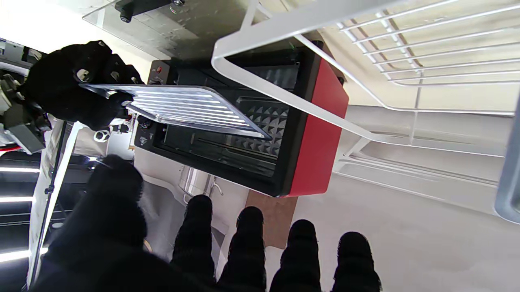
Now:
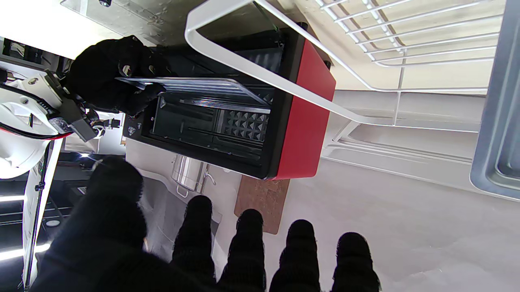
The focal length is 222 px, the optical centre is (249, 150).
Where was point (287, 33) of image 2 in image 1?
[303, 51]
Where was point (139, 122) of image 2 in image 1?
[151, 132]
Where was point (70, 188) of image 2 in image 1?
[77, 191]
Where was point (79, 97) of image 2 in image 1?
moved
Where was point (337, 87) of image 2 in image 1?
[349, 103]
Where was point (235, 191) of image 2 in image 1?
[242, 202]
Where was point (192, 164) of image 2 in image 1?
[200, 173]
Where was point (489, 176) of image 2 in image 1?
[514, 205]
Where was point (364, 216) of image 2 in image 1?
[374, 234]
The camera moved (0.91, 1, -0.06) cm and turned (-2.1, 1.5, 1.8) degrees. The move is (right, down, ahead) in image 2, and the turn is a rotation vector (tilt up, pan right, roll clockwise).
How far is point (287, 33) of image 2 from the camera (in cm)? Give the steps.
Same point in image 1: (303, 51)
Lens distortion: small
Without the rotation = (303, 51) rotated by (2.1, -1.5, -1.8) degrees = (294, 40)
Parallax in x = 294 - 287 = 7 px, too small to triangulate
Depth ≈ 24.4 cm
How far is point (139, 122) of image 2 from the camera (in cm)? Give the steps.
Same point in image 1: (151, 132)
Lens distortion: small
Without the rotation = (151, 132) rotated by (2.1, -1.5, -1.8) degrees = (143, 127)
Parallax in y = 127 - 122 = 5 px, too small to triangulate
Depth ≈ 38.6 cm
